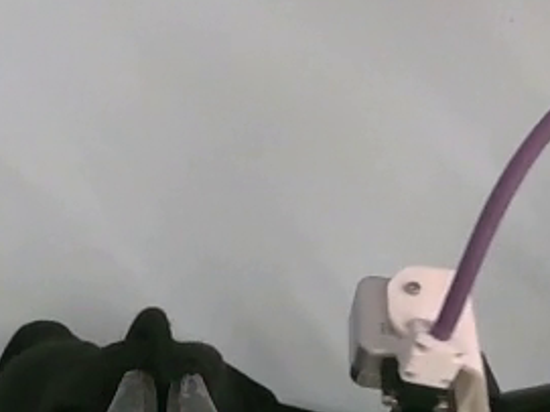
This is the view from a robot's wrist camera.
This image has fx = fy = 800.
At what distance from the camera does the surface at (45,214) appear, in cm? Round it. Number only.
54

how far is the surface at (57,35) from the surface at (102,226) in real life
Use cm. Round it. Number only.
16

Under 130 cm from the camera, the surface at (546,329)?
yes

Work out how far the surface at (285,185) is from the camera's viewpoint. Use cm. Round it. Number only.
58

